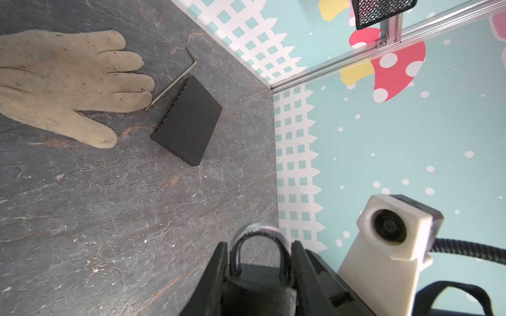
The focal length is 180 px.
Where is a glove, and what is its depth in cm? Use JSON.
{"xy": [62, 82], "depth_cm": 23.1}
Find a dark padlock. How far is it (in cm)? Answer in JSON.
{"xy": [256, 276], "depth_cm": 8.3}
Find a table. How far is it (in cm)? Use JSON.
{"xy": [109, 218], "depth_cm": 25.9}
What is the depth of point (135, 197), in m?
0.290
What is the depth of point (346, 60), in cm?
63.2
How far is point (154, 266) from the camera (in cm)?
30.0
